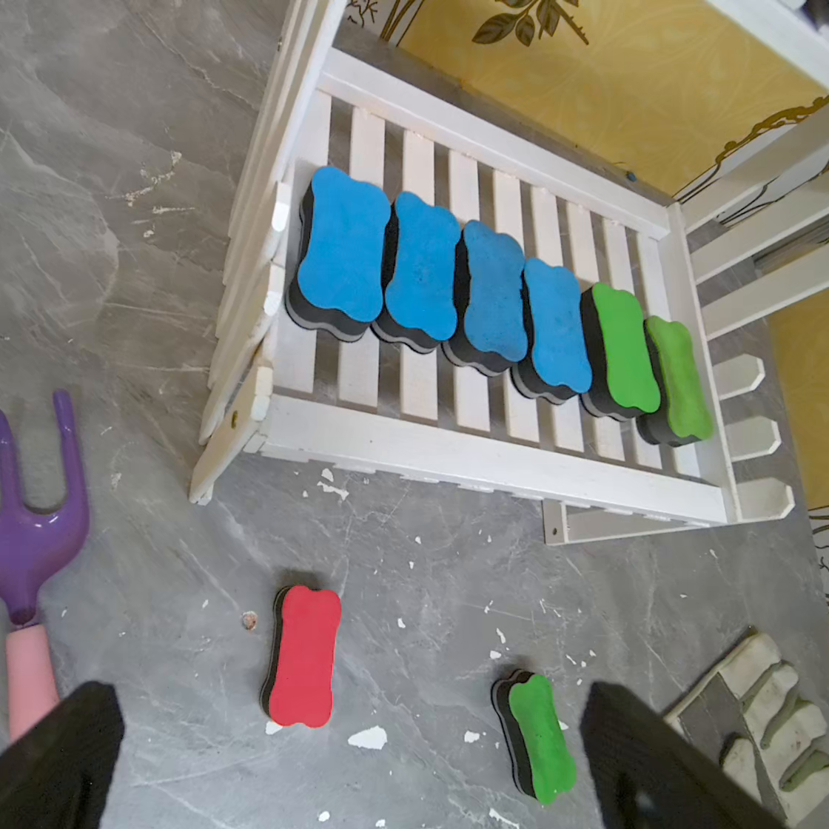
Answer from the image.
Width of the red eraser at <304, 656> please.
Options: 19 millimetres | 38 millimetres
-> 38 millimetres
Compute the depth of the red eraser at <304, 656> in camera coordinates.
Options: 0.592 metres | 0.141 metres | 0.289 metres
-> 0.289 metres
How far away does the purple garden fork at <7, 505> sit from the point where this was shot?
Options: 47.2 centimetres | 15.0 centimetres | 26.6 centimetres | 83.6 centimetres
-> 26.6 centimetres
